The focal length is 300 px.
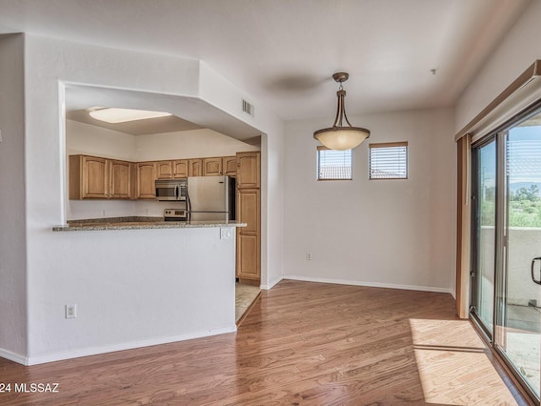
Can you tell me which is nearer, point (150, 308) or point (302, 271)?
point (150, 308)

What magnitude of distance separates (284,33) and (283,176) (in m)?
2.94

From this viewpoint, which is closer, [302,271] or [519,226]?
[519,226]

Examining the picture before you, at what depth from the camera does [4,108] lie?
2.56 m

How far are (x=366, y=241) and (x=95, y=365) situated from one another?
3821 mm

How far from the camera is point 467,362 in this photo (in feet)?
8.03

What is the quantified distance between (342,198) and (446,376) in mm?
2983

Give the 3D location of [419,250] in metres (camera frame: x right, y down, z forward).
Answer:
(2.30, 0.73, 4.47)

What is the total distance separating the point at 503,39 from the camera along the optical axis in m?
2.30

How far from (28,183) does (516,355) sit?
13.7ft

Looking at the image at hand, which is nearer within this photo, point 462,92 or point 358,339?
point 358,339

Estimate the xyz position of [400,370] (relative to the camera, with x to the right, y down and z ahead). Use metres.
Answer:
(1.06, 1.35, 2.36)

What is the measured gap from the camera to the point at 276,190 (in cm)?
493

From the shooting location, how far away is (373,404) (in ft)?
6.43

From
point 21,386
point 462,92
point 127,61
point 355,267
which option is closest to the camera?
point 21,386

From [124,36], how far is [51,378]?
109 inches

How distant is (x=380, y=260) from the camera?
467 centimetres

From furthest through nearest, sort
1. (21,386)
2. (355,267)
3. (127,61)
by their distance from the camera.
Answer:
(355,267) > (127,61) > (21,386)

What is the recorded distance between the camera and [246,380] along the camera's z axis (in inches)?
88.4

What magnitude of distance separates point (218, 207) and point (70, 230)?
8.26 feet

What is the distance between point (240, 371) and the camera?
2373 mm

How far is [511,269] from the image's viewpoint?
240 centimetres

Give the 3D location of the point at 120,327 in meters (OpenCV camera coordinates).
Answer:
(-1.37, 1.14, 2.75)
